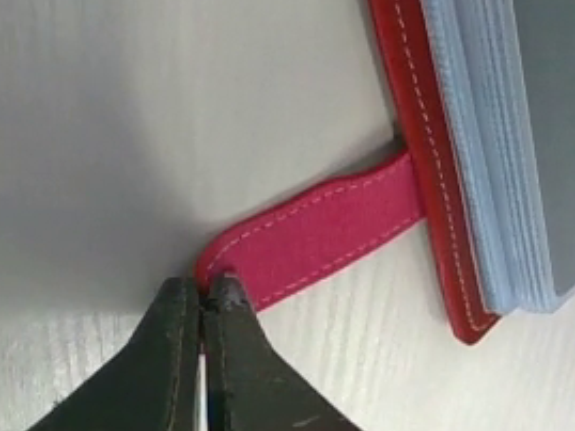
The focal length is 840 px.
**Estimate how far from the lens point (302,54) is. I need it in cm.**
About 14.2 cm.

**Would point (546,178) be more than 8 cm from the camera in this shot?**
Yes.

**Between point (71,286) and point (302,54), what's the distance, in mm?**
About 55 mm.

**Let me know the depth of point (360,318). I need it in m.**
About 0.185 m.

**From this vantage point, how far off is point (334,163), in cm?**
About 15.8 cm.

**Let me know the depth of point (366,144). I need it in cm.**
About 16.1 cm.

